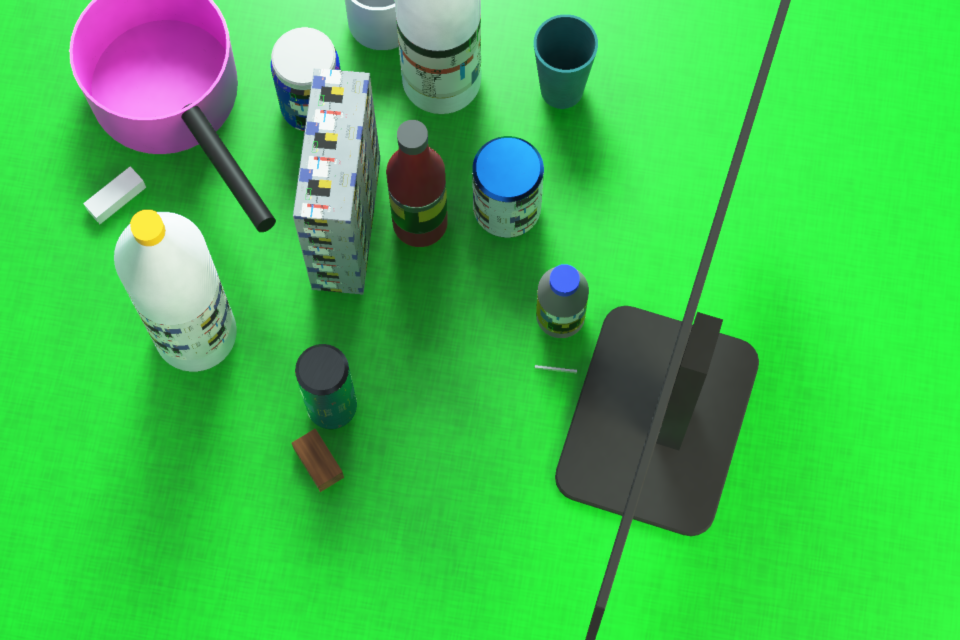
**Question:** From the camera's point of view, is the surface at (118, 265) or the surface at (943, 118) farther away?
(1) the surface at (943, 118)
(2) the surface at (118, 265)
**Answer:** 1

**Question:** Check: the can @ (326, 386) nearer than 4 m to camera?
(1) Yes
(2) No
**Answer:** 1

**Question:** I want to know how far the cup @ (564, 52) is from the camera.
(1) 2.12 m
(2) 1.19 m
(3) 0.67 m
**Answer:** 1

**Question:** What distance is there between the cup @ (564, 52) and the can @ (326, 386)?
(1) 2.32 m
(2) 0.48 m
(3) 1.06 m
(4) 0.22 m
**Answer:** 2

